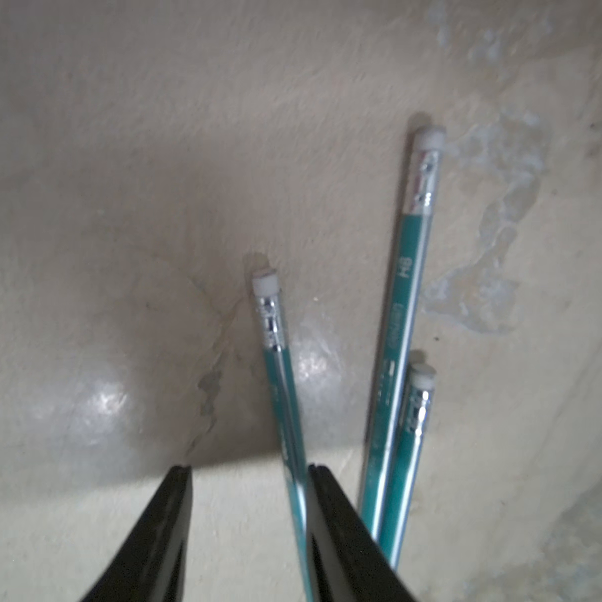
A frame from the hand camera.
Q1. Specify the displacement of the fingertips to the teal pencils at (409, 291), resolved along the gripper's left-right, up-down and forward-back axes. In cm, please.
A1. Travel 4.0cm right, 4.9cm up and 1.6cm forward.

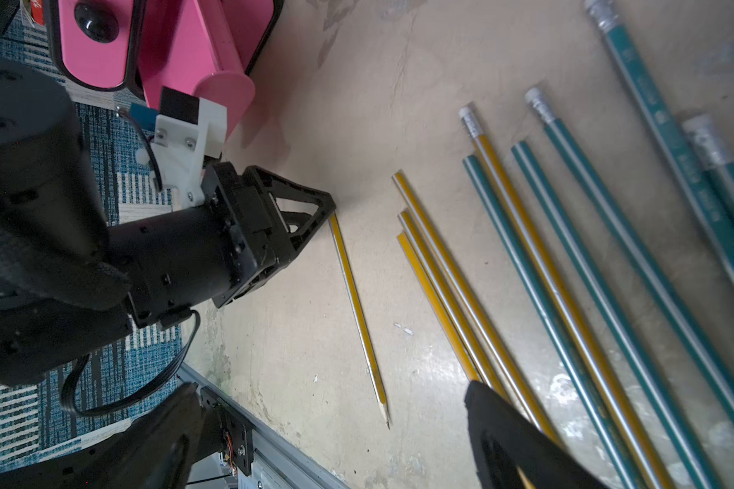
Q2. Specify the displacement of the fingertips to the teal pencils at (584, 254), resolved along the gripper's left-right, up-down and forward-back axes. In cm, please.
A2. Travel 11.5cm right, 2.6cm up and 5.0cm forward.

